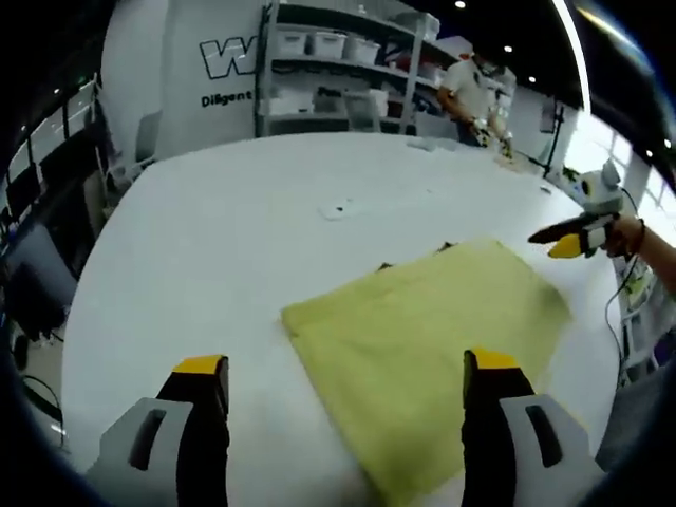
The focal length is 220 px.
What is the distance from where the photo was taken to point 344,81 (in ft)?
6.89

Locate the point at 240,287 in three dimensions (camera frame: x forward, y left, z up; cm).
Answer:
(22.0, 11.0, -3.7)

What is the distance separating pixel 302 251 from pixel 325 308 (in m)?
0.09

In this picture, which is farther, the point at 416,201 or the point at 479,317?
the point at 416,201

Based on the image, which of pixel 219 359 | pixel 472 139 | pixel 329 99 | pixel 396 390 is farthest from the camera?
pixel 329 99

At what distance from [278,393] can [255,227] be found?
0.743ft

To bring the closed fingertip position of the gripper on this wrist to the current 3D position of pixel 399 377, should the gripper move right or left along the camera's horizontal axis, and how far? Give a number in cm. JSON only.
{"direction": "right", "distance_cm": 4.9}

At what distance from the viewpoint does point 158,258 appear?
0.23m

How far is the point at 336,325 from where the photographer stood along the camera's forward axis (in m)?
0.19

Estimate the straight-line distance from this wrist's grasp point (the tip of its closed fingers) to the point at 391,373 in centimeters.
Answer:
7.4

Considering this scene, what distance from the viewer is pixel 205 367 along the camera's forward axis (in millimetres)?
77

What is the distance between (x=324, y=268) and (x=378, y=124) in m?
1.26

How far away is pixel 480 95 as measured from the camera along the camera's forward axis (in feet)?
3.49

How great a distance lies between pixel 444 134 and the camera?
1179mm

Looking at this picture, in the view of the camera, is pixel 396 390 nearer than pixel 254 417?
No

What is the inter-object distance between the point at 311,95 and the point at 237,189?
201.8 cm

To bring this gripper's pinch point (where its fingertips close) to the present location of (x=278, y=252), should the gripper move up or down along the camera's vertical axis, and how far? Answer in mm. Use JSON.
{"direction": "up", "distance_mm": 51}

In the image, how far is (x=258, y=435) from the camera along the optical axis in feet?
0.38

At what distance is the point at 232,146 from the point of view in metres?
0.65

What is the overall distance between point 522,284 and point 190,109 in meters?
2.58

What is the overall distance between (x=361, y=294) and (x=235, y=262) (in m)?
0.15

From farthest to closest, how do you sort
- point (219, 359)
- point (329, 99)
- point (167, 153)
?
point (329, 99) → point (167, 153) → point (219, 359)

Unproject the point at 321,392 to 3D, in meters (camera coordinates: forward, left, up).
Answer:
(0.147, 0.016, -0.106)

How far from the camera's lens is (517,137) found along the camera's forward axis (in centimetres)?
340.7

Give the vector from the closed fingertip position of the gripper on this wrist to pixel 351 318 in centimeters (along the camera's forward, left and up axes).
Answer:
(7.6, -1.0, -1.0)

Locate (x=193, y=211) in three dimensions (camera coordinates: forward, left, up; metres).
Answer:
(0.324, 0.260, 0.072)
